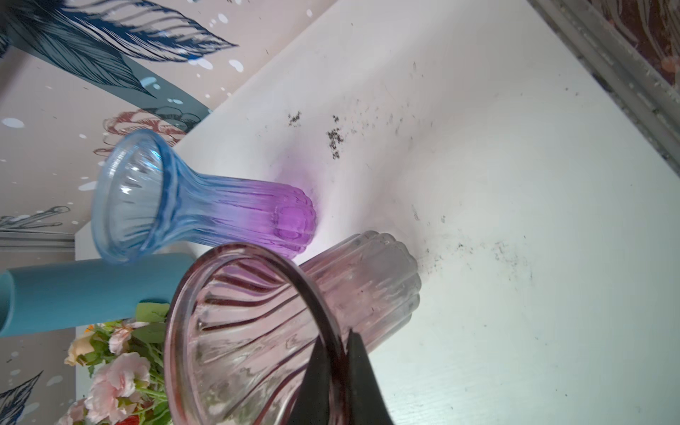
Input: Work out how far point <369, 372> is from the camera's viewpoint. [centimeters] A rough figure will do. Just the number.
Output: 7
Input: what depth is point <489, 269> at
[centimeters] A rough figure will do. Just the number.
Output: 26
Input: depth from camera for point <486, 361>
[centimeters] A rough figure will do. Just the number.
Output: 25
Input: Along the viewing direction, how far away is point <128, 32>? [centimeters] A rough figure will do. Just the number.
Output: 37
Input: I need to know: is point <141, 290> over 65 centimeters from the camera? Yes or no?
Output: no
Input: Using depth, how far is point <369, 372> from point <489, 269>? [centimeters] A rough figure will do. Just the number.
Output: 25
